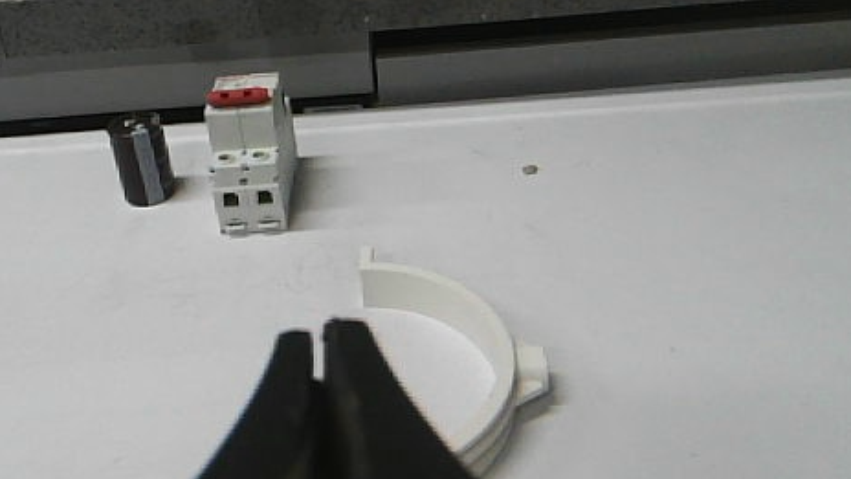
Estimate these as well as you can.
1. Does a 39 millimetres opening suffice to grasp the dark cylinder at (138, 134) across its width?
Yep
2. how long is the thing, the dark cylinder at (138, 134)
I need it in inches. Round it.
2 inches
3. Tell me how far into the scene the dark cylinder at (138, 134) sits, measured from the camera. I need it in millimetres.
488 millimetres
